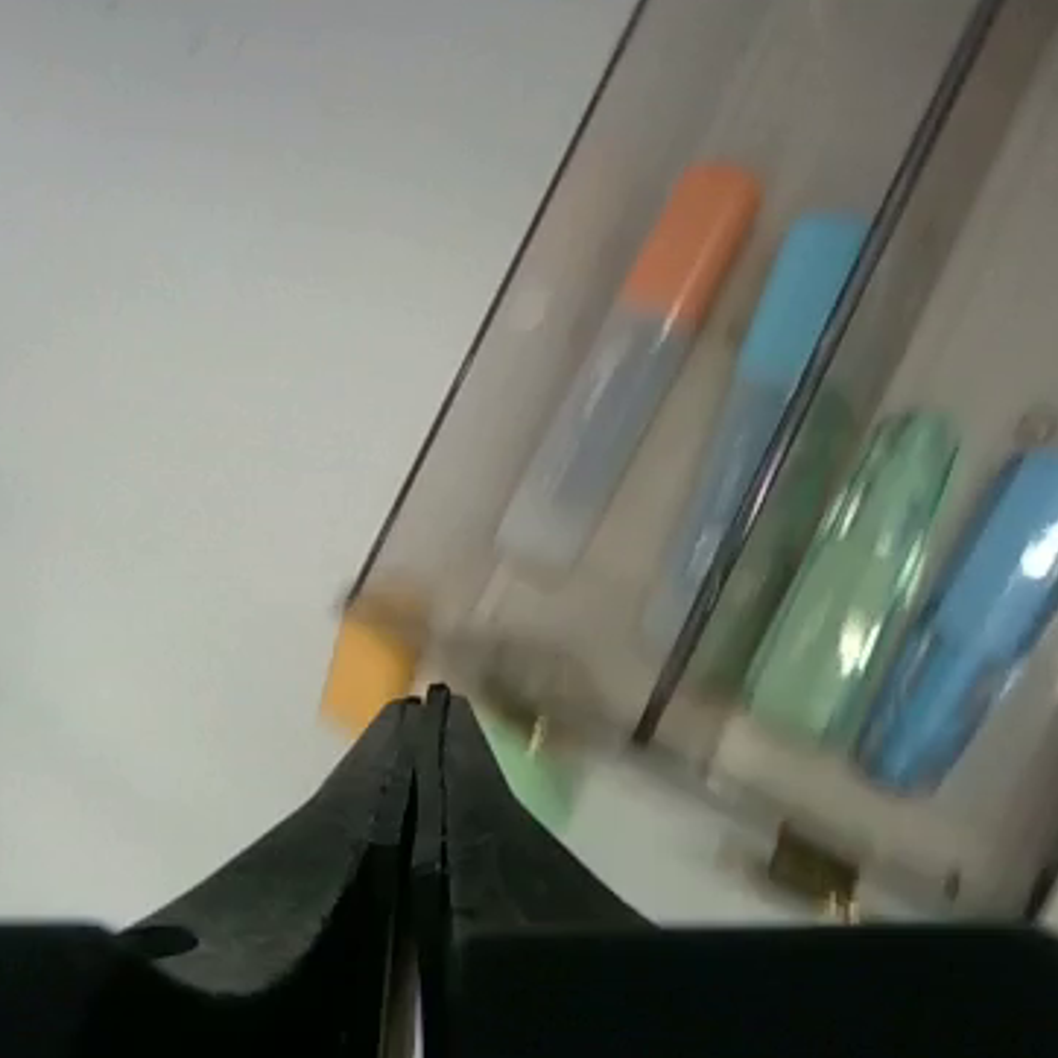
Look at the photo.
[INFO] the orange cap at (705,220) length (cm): 4.2
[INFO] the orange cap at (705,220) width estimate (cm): 2.1
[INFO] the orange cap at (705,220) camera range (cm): 29.8
